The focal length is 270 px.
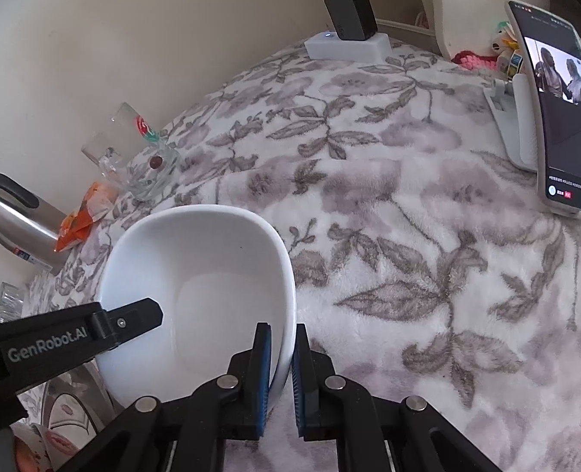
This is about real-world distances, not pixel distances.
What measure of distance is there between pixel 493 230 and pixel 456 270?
0.038 meters

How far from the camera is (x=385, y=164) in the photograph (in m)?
0.181

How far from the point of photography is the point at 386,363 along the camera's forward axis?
0.120 meters

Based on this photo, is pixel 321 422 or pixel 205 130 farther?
pixel 205 130

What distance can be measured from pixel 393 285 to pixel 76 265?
1.500ft

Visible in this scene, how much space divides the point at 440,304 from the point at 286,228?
115mm

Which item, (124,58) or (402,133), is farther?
(124,58)

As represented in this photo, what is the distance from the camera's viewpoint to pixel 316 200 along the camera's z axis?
0.189 meters

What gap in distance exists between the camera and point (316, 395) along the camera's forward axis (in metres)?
0.067

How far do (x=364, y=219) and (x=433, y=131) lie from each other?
10.3cm

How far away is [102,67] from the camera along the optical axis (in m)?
0.306

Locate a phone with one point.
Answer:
(560, 108)

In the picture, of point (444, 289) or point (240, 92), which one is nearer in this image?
point (444, 289)

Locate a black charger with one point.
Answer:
(349, 13)

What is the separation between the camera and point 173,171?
0.300m

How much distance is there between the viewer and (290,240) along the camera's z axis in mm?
182

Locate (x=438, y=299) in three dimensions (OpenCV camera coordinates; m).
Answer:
(0.081, 0.033, 0.125)

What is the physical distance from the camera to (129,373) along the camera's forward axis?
10.4cm

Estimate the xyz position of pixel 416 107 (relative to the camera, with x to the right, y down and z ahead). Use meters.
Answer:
(0.115, -0.119, 0.200)
